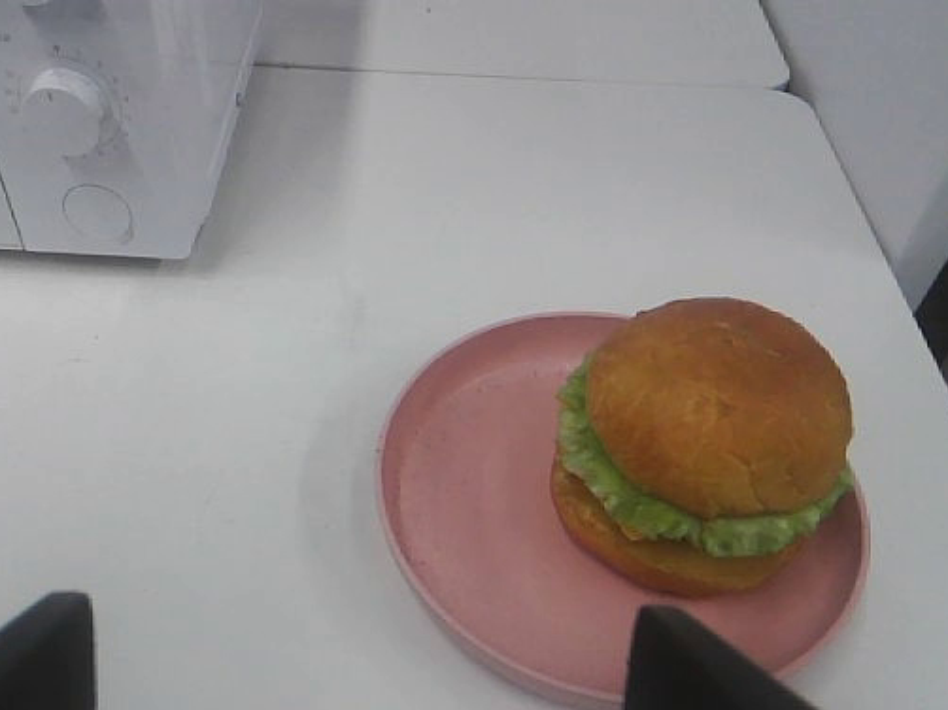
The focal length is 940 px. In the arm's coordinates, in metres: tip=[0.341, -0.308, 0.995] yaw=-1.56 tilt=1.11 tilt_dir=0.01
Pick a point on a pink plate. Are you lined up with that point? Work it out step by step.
Pink plate: at (484, 512)
Where the gripper would land if lowered vertically: below the picture
Offset right in the picture ~ 0.059 m
Offset up in the picture ~ 0.192 m
Picture right, in the arm's axes = (cos(yaw), sin(yaw)) = (cos(-1.56), sin(-1.56)) = (0.011, -1.000)
Picture up, in the arm's axes = (-sin(yaw), cos(yaw)) = (1.000, 0.011)
Move = offset right * picture right + offset up * picture up = 0.059 * (0.011, -1.000) + 0.192 * (1.000, 0.011) = (0.193, -0.057) m
Goal = tip + move = (0.341, -0.308) + (0.193, -0.057) = (0.534, -0.365) m
Length of the move = sqrt(0.193**2 + (-0.057)**2) = 0.201 m
Lined up (within 0.02 m)? 0.201 >= 0.02, so no
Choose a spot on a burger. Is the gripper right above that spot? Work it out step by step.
Burger: at (709, 437)
Where the gripper would land if lowered vertically: below the picture
Offset right in the picture ~ 0.126 m
Offset up in the picture ~ 0.165 m
Picture right, in the arm's axes = (cos(yaw), sin(yaw)) = (cos(-1.56), sin(-1.56)) = (0.011, -1.000)
Picture up, in the arm's axes = (-sin(yaw), cos(yaw)) = (1.000, 0.011)
Move = offset right * picture right + offset up * picture up = 0.126 * (0.011, -1.000) + 0.165 * (1.000, 0.011) = (0.166, -0.124) m
Goal = tip + move = (0.341, -0.308) + (0.166, -0.124) = (0.507, -0.432) m
Length of the move = sqrt(0.166**2 + (-0.124)**2) = 0.207 m
Lined up (within 0.02 m)? 0.207 >= 0.02, so no
